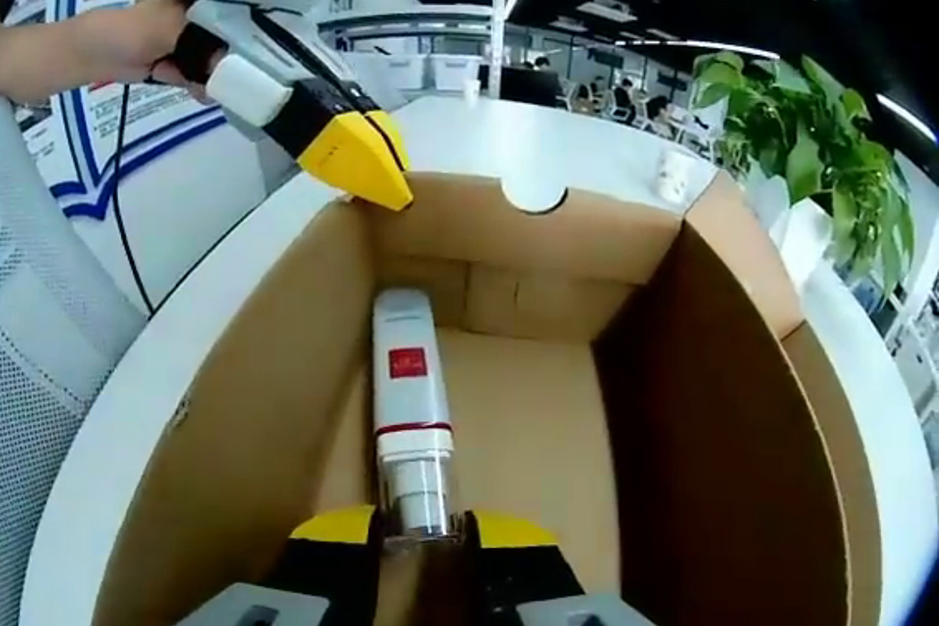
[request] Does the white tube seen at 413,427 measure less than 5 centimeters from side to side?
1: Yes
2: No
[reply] 1: Yes
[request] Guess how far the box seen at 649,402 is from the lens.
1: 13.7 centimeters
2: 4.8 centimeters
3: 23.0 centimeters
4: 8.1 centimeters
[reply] 1: 13.7 centimeters
